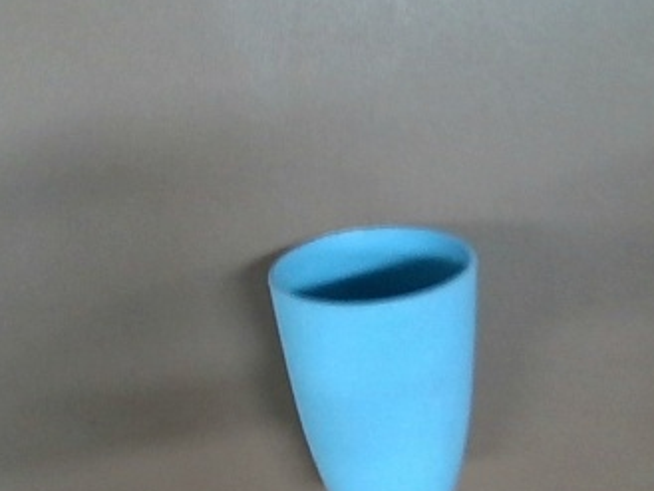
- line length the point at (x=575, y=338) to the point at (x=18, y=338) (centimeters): 23.9
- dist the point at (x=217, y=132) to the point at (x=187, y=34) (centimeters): 3.7
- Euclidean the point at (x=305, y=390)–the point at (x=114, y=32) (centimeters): 15.3
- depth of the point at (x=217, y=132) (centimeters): 30.4
